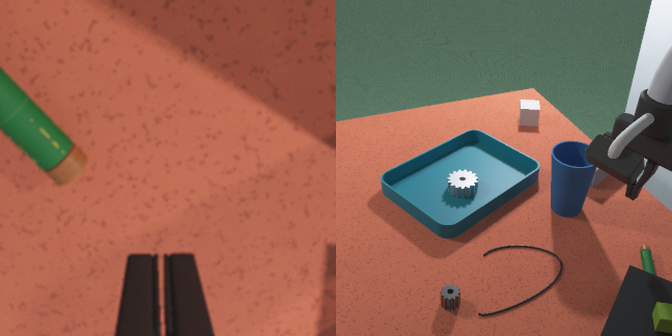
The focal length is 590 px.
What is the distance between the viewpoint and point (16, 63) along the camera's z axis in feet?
0.718

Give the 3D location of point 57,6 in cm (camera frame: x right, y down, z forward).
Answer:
(-3.9, -5.7, 20.9)

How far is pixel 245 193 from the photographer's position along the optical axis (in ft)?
0.830

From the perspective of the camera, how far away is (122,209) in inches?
10.00

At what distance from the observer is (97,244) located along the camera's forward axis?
262 mm

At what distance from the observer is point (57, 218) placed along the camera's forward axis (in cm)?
25.4

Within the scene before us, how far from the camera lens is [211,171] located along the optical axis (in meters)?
0.247

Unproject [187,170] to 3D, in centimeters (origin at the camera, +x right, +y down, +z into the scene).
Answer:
(0.8, 0.1, 24.6)

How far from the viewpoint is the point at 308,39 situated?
0.723 ft

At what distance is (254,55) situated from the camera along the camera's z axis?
0.730 ft

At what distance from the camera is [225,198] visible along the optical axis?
9.99 inches
